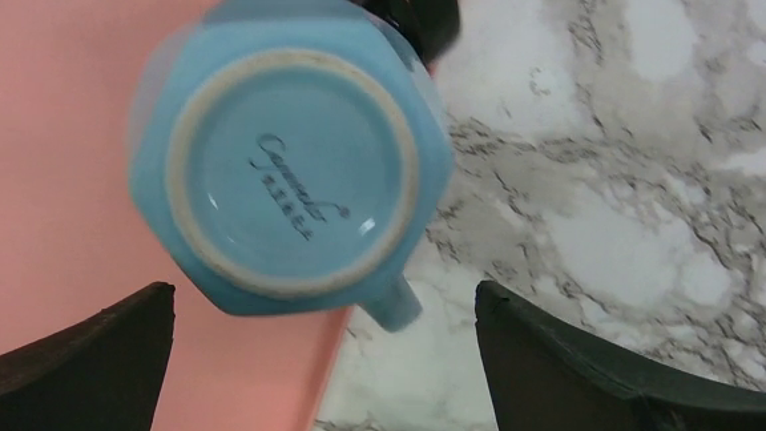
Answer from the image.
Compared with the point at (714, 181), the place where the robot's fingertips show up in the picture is lower.
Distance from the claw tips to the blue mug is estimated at 0.061 metres.
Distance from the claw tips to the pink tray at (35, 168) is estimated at 0.125 metres.
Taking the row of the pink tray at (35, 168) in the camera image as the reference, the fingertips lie below it.
